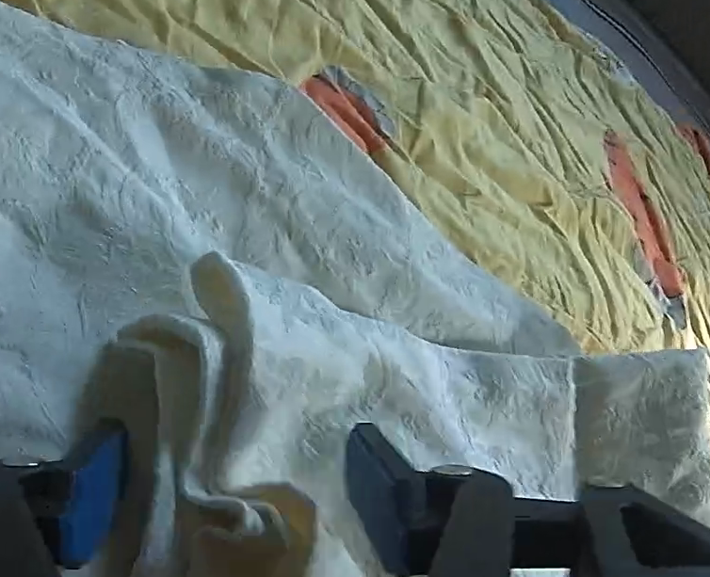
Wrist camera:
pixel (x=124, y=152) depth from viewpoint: 19 cm
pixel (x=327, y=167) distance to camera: 25 cm
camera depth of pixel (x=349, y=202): 25 cm
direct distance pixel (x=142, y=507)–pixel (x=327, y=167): 15 cm
